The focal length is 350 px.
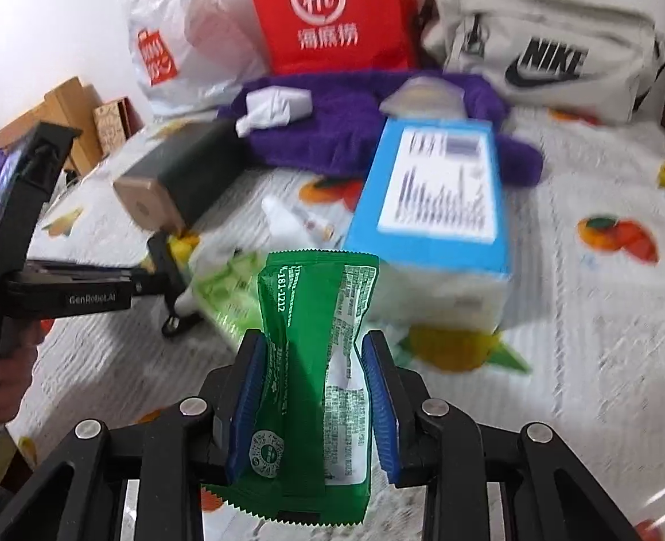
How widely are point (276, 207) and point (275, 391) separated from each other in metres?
0.189

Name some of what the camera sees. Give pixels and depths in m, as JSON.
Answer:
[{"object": "blue tissue pack", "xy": [434, 210], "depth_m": 0.187}, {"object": "dark green packet", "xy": [319, 348], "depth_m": 0.113}, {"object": "beige Nike bag", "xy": [543, 49], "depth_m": 0.315}, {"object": "white plastic bag", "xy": [174, 32], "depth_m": 0.403}]

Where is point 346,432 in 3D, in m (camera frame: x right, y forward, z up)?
(0.005, 0.097, -0.048)

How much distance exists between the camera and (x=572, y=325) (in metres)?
0.181

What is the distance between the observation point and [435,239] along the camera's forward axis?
0.174 m

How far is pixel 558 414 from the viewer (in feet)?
0.488

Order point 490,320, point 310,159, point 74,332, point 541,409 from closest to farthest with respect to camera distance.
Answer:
point 541,409 → point 490,320 → point 74,332 → point 310,159

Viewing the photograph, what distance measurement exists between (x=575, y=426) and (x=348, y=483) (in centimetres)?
13.7

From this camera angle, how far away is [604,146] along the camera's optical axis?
0.302m

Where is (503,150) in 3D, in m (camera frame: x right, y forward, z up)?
(0.148, 0.265, 0.100)

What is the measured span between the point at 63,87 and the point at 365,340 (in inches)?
43.79

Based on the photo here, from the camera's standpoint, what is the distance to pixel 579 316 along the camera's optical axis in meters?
0.184

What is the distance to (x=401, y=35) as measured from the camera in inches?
15.56

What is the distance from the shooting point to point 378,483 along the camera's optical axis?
5.75 inches

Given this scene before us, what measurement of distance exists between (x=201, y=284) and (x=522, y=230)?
232 millimetres

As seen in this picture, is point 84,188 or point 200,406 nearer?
point 200,406

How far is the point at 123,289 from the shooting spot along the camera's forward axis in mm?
175
